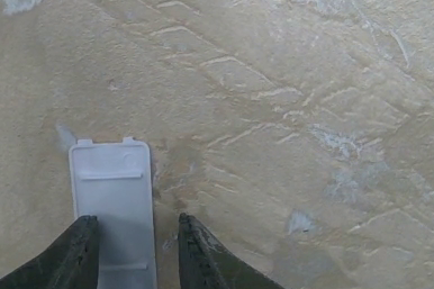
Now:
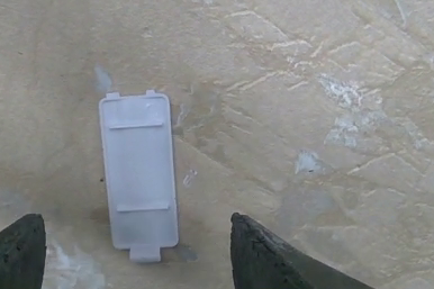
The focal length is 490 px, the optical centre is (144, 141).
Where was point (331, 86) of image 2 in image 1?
[325, 137]
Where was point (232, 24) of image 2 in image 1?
[210, 72]
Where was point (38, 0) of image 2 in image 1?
out of view
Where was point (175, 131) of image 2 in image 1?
[153, 188]
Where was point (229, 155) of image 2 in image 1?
[213, 217]
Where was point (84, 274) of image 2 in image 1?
out of view
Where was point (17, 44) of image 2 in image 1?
out of view
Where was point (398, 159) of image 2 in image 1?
[404, 214]
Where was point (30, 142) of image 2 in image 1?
out of view
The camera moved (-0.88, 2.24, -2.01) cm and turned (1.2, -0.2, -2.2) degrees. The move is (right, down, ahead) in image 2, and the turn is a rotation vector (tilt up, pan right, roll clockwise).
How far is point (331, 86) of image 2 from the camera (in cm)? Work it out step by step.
In image 1: (325, 137)
Lens distortion: small
Corrected for the turn = (325, 137) rotated by (-1.2, 0.2, 2.2) degrees = (327, 154)
Disparity in y = 154 − 86 = 68 px
Pixels from centre = 154 − 141 = 13 px
Depth = (focal length × move down − pixels from centre × move ahead) ÷ disparity = (490 × 2.24 − 13 × (-2.01)) ÷ 68 = (1097.6 − (-26.13)) ÷ 68 = 1123.73 ÷ 68 = 16.5 cm
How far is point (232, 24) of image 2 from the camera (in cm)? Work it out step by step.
In image 1: (210, 72)
Lens distortion: small
Corrected for the turn = (210, 72) rotated by (-1.2, 0.2, 2.2) degrees = (214, 85)
Disparity in y = 85 − 24 = 61 px
Pixels from centre = 85 − 141 = -56 px
Depth = (focal length × move down − pixels from centre × move ahead) ÷ disparity = (490 × 2.24 − (-56) × (-2.01)) ÷ 61 = (1097.6 − 112.56) ÷ 61 = 985.04 ÷ 61 = 16.1 cm
